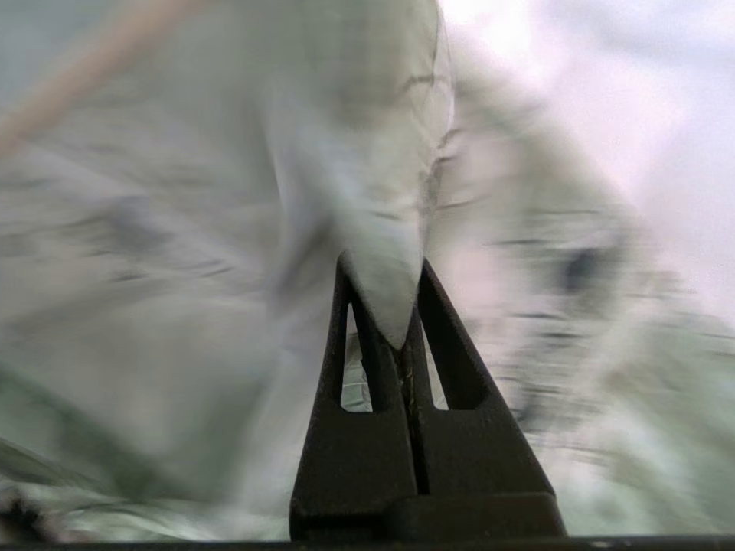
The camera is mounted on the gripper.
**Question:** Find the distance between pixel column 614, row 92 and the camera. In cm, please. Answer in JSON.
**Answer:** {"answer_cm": 21.5}

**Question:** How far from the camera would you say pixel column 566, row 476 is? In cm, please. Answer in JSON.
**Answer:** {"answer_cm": 21.7}

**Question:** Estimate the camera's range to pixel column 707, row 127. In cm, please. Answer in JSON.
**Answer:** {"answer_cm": 20.6}

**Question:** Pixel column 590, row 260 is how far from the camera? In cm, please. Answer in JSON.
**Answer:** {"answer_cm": 20.8}

